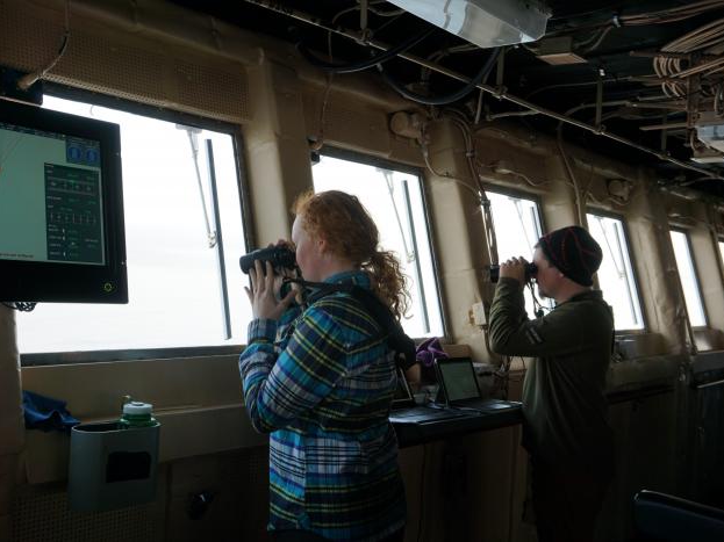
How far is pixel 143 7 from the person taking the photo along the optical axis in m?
2.10

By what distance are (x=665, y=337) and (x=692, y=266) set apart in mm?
1583

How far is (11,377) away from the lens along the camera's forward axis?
1525 mm

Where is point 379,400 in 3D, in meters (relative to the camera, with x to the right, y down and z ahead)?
(0.04, 0.28, 1.34)

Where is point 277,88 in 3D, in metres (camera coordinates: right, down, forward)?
(-0.33, -0.72, 2.43)

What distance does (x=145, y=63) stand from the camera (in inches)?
84.3

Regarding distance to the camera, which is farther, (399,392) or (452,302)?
(452,302)

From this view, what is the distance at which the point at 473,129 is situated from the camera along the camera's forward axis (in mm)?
3305

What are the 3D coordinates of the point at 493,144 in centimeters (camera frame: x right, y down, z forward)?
(76, -74, 362)

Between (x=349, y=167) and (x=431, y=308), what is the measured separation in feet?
2.79

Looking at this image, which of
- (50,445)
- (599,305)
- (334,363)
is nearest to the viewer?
(334,363)

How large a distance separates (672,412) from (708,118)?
2.08m

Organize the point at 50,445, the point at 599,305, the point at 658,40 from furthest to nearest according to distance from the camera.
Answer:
the point at 658,40 → the point at 599,305 → the point at 50,445

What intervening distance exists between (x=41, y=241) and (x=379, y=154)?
76.0 inches

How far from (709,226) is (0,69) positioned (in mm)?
5814

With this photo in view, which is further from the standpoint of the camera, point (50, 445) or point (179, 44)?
point (179, 44)

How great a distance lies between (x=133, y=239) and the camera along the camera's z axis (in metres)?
2.13

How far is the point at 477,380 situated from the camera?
2.67m

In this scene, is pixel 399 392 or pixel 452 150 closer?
pixel 399 392

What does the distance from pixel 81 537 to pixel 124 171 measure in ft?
3.83

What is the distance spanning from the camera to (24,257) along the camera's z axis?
1257 millimetres

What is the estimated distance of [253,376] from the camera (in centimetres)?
131

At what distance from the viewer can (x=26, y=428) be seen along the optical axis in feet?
5.10
